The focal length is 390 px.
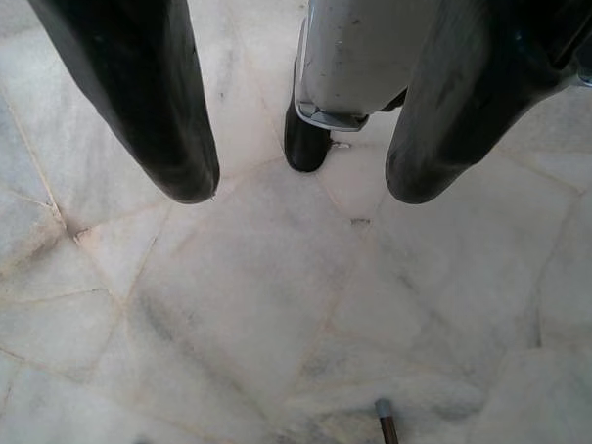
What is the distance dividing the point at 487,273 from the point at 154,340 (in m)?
0.574

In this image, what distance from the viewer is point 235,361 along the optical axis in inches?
25.30

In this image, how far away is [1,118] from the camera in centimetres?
59.8

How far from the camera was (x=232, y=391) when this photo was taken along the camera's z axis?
2.111 ft

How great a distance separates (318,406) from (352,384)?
0.068 metres

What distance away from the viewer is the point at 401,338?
2.164 feet

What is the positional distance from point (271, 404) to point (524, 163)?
0.590 m

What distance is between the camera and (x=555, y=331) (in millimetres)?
686

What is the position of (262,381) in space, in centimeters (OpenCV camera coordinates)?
(-5.6, 26.7, 64.6)

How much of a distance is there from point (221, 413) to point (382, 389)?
0.896 ft

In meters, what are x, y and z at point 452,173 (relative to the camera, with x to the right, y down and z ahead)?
(0.034, -0.011, 0.085)

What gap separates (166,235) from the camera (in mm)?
630

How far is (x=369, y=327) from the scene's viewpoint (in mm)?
655

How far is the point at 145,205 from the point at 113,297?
15.8cm

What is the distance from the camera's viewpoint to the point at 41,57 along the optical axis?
23.64 inches

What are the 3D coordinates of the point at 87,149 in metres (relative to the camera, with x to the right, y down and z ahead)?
(-0.330, -0.116, 0.611)

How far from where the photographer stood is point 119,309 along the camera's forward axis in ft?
2.052

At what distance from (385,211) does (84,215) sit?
19.17 inches
